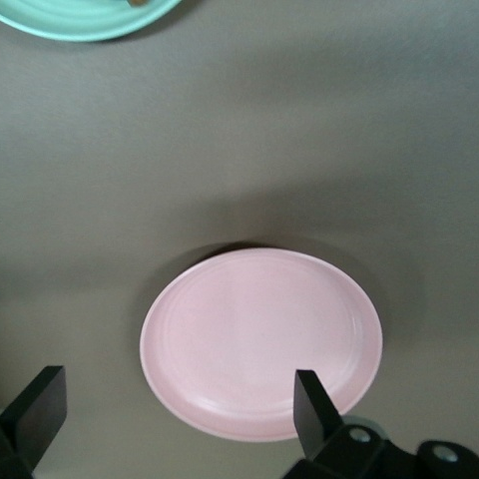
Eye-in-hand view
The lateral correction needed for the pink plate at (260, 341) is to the right.
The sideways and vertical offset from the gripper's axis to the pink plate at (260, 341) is 2.3 inches right and 1.6 inches down.
